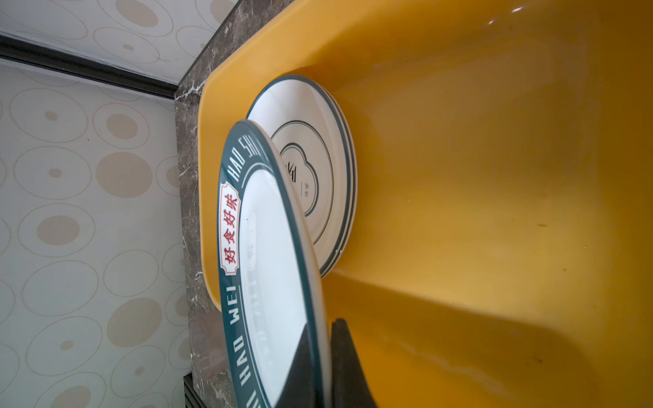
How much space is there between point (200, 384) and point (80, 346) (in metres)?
0.26

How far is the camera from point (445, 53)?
0.15m

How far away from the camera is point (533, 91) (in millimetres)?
124

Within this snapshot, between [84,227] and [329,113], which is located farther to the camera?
[84,227]

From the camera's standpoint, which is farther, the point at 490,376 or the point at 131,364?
the point at 131,364

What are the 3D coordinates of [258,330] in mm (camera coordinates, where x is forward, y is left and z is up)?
(179, 53, -94)

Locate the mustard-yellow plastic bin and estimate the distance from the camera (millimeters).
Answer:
(495,177), 138 millimeters

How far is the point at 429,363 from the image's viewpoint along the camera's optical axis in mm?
161

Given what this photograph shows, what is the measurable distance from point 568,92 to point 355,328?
0.671ft

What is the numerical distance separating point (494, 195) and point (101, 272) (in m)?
0.74

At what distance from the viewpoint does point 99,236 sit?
0.52 metres

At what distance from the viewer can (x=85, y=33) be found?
43.8 centimetres

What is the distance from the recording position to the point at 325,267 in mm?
196

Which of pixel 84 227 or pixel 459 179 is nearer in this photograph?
pixel 459 179

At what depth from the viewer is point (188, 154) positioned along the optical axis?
1.734 feet

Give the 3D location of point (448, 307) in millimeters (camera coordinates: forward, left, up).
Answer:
(159, -85, -69)

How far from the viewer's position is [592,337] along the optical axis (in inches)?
4.32

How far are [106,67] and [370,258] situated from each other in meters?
0.71
